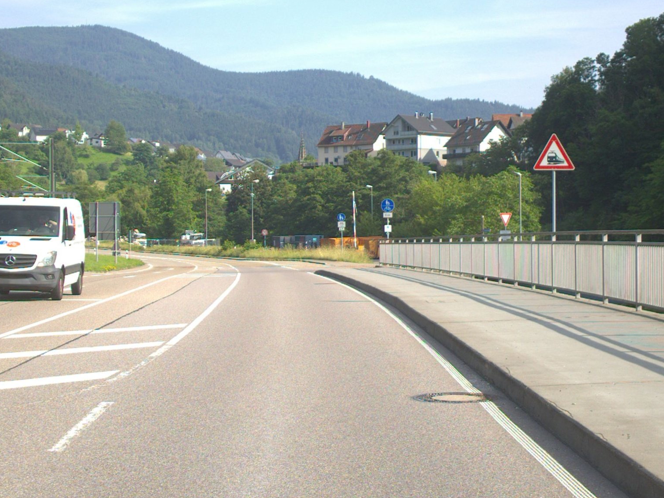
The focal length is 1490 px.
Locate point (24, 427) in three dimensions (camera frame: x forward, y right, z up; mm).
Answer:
(11467, -2376, -1370)

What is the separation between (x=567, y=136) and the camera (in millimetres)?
30630

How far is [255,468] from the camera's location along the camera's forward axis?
951 cm

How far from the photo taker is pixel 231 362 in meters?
17.1

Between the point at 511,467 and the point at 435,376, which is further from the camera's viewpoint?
the point at 435,376

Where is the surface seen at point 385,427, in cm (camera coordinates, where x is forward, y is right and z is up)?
(1154, 42, -137)

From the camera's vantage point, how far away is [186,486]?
347 inches

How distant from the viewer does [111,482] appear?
9004 mm

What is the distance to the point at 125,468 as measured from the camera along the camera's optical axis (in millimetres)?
9475

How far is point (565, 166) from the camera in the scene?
100 ft

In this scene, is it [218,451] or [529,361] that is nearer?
[218,451]

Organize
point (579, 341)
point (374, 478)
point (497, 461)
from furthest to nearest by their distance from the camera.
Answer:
point (579, 341) > point (497, 461) > point (374, 478)

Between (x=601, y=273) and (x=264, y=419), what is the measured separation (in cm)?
1479

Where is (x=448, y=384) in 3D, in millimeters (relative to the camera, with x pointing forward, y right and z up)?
(14766, 1152, -1334)

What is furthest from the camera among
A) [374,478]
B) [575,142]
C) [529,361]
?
[575,142]

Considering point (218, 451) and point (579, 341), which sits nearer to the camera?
point (218, 451)

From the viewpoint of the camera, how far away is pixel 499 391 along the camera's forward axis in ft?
46.5

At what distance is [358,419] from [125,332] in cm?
1037

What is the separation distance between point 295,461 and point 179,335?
1118 cm

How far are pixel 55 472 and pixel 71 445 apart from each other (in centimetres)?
109

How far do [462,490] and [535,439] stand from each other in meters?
2.27

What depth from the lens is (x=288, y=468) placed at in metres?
9.50

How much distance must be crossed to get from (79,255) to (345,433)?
22.9 m
